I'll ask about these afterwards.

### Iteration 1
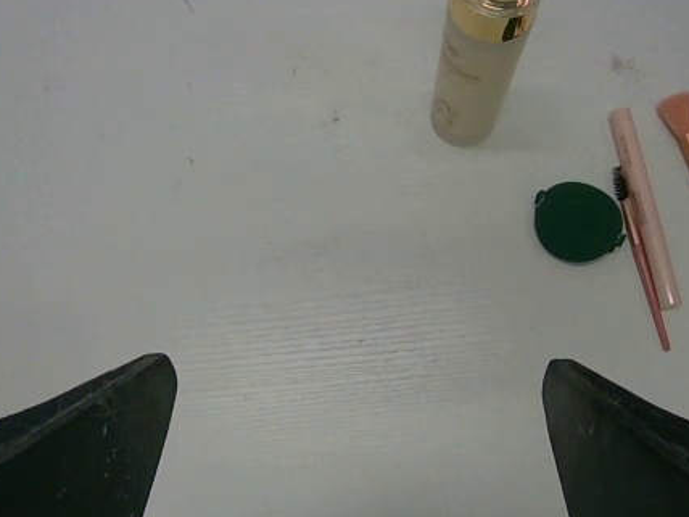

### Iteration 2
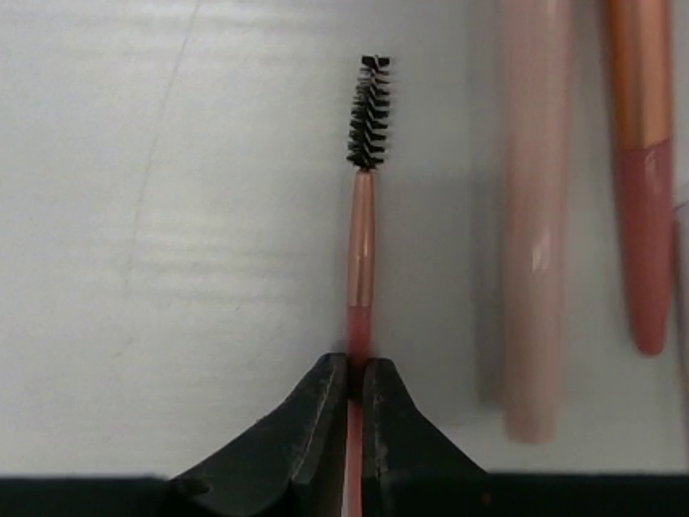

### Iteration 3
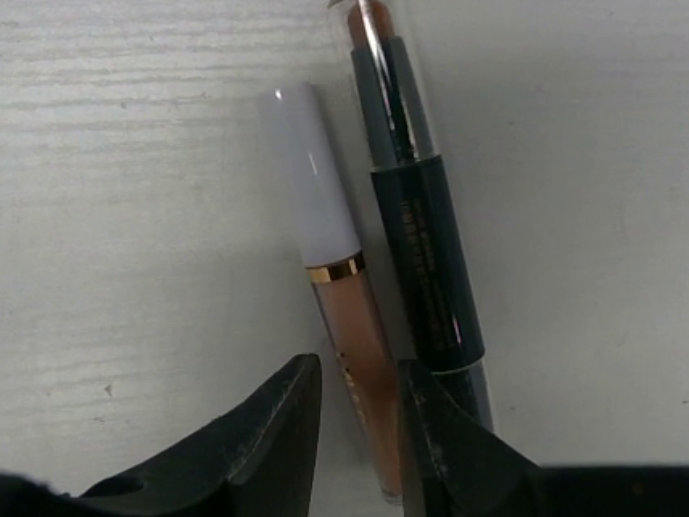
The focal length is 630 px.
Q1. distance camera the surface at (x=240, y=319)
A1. The camera is 15.1 cm from the surface at (x=240, y=319).

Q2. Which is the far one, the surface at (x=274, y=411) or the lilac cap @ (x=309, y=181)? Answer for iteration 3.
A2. The lilac cap @ (x=309, y=181) sits farther back.

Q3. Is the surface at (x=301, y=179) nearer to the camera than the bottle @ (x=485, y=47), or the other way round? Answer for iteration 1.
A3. I'd say the bottle @ (x=485, y=47).

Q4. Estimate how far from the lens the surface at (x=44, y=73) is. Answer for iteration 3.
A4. 13.8 cm from the camera.

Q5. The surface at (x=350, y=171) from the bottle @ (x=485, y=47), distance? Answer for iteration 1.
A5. approx 12.7 cm

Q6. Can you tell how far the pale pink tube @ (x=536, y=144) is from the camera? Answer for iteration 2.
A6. The pale pink tube @ (x=536, y=144) sits about 12.4 cm away.

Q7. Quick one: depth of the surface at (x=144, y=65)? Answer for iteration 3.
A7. I'd say 13.9 cm.

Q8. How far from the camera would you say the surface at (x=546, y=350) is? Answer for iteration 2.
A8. The camera is 13.8 cm from the surface at (x=546, y=350).

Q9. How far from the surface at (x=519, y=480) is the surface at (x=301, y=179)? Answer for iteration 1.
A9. roughly 22.2 cm

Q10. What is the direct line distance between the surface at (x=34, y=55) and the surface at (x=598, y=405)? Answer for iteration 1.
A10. Around 44.3 cm, point to point.

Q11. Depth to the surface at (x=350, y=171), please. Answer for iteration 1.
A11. The depth is 40.0 cm.

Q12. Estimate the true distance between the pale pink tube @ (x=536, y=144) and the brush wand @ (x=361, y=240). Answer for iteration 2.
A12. Approximately 4.1 cm.

